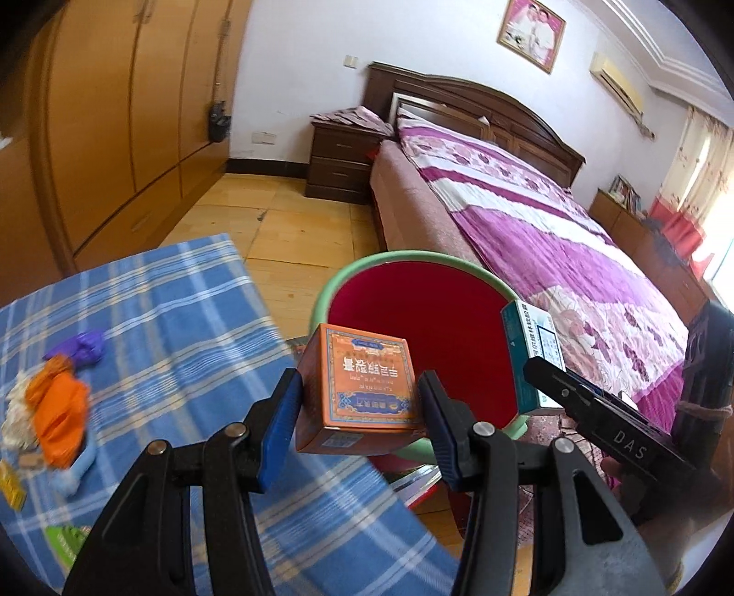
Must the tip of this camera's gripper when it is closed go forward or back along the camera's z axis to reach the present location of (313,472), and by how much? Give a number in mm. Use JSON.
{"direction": "forward", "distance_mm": 39}

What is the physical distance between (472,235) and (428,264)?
45.3cm

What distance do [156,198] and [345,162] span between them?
1.12m

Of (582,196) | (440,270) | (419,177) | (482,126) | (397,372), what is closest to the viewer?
(397,372)

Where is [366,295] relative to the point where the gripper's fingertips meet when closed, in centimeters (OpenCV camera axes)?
(0.4, -4.4, 20.8)

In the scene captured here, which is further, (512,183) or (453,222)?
(512,183)

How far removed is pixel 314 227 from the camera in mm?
1490

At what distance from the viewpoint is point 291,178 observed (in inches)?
76.33

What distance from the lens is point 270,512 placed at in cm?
14.1

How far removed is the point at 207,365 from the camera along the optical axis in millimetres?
208

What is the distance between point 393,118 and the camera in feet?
5.14

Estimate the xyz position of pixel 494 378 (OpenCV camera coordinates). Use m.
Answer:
(0.166, 0.095, 0.319)

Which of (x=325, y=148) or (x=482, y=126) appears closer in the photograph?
(x=325, y=148)

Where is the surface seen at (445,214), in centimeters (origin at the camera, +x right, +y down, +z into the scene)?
(25.9, -27.9, 83.4)

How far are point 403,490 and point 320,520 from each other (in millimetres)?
288

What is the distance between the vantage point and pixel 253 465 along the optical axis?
0.06 meters

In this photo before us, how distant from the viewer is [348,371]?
10.4 centimetres

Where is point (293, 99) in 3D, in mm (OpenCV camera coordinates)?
(-484, -1413, 1533)

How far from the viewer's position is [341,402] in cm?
9.5

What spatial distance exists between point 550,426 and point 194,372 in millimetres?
476

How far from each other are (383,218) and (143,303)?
46.68 inches

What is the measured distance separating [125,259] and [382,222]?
3.824ft

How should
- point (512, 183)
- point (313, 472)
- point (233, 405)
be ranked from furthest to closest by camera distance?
point (512, 183), point (233, 405), point (313, 472)

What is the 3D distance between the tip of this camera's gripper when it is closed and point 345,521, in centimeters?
11.4

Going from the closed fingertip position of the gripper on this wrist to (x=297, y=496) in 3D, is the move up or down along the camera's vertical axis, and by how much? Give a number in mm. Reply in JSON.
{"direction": "down", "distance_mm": 96}

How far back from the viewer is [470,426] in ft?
0.25
